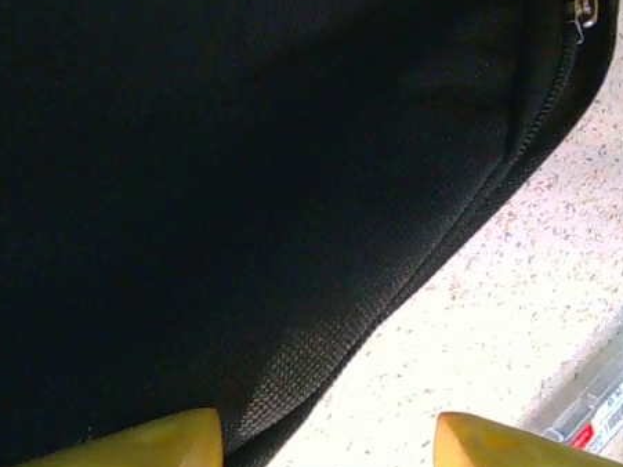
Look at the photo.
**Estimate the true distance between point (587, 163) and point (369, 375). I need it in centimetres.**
14.4

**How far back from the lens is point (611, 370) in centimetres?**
28.7

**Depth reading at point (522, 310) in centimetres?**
25.6

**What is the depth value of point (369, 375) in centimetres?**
21.7

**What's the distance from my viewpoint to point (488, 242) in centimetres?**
23.2

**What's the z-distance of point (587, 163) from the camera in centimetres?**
25.2

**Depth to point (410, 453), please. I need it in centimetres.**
24.2

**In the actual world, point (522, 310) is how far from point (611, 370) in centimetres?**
7.9

